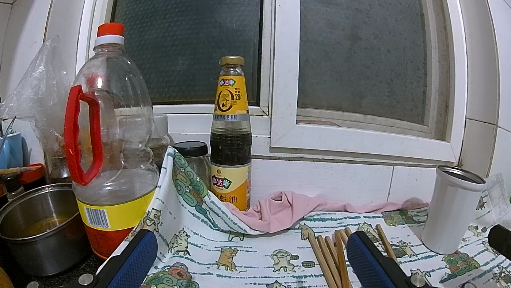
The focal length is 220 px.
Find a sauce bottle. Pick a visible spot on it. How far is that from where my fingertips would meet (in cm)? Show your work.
Where the fingertips would meet: pixel (249, 224), depth ≈ 13.1 cm
Sauce bottle: pixel (232, 127), depth ≈ 28.4 cm
Ahead = object depth - fingertip depth = 28.4 - 13.1 = 15.3 cm
Right of the fingertips ≈ -2.3 cm
Down from the fingertips ≈ -8.4 cm
Distance = √(ahead² + right² + down²) = √(15.3² + (-2.3)² + (-8.4)²) = 17.6 cm
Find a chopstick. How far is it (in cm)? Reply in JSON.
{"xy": [343, 269], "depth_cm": 21.6}
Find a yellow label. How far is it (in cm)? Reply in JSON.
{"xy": [126, 215], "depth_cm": 19.6}
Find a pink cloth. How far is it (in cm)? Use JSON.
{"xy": [274, 213], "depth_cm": 29.9}
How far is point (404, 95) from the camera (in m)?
0.323
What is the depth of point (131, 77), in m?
0.202
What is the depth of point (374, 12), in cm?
29.0
